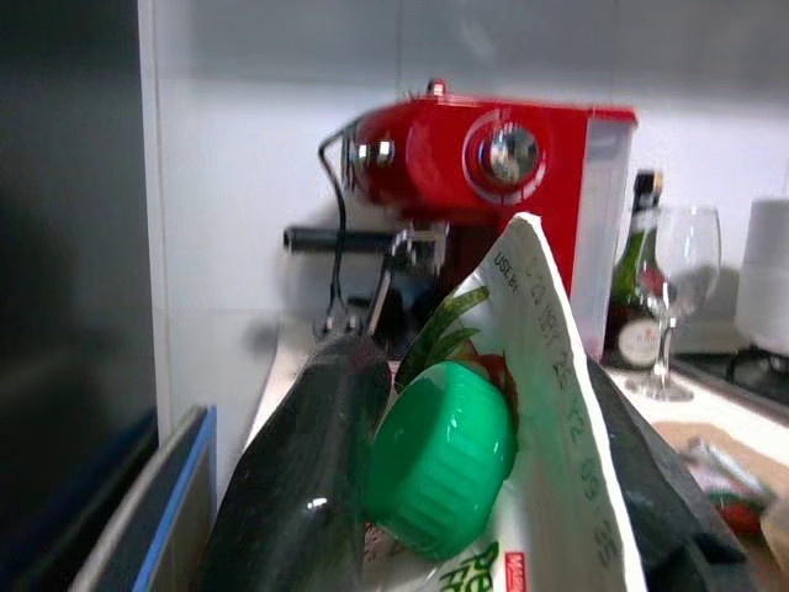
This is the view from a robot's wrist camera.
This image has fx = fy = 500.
**Question:** What is the distance between the camera and the green screw cap? Round it.
**Answer:** about 7 centimeters

**Question:** Does a 1 centimeter opening suffice to grasp the green screw cap across its width? Answer yes or no.
**Answer:** no

